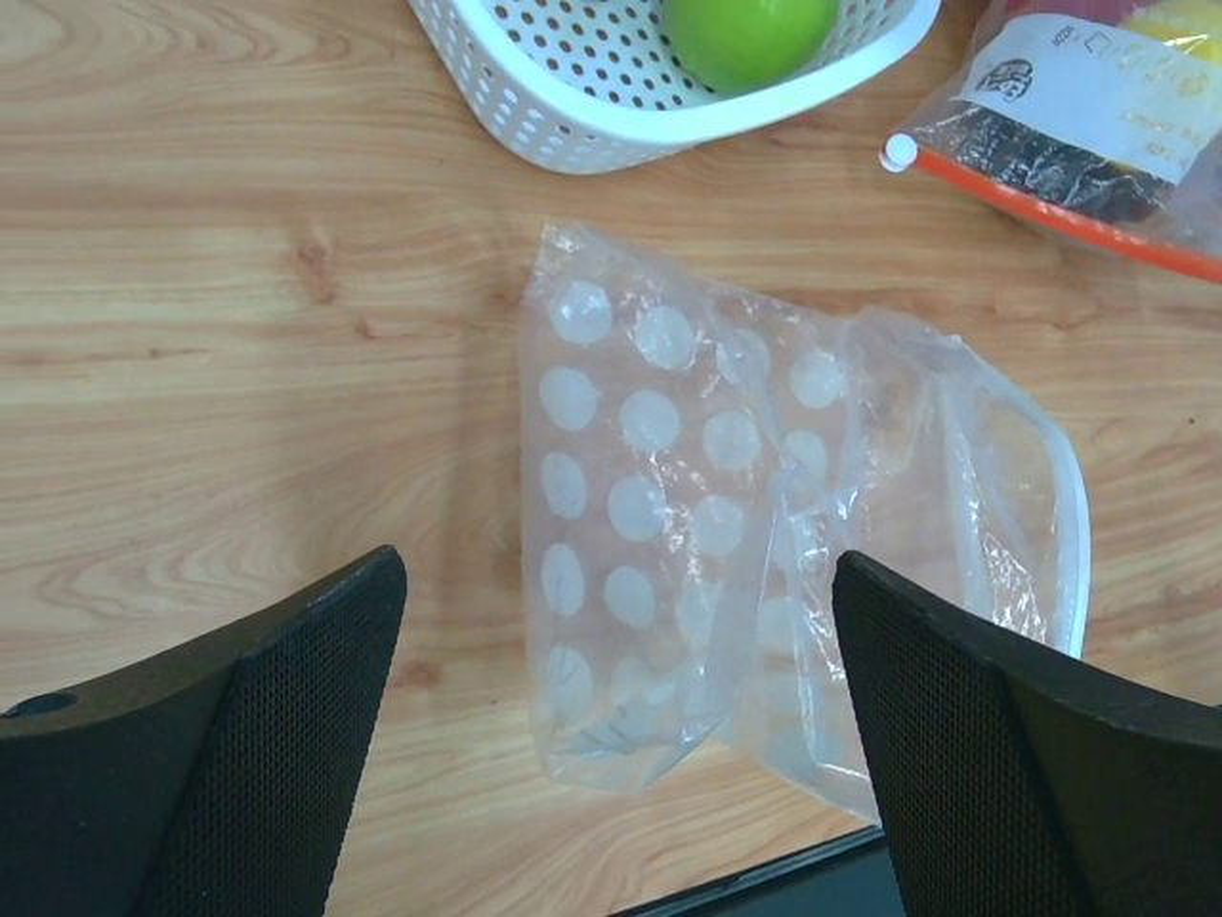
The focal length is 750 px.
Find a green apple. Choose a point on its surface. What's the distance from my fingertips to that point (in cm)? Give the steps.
Where the fingertips would meet: pixel (618, 567), depth ≈ 14.9 cm
Green apple: pixel (739, 46), depth ≈ 32.8 cm
Forward = object depth - fingertip depth = 32.8 - 14.9 = 17.9 cm
Right of the fingertips ≈ 5.3 cm
Down from the fingertips ≈ -20.5 cm
Total distance = sqrt(forward^2 + right^2 + down^2) = sqrt(17.9^2 + 5.3^2 + (-20.5)^2) = 27.7 cm
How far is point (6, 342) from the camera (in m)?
0.260
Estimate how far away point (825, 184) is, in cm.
40.0
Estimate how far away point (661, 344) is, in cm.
35.1
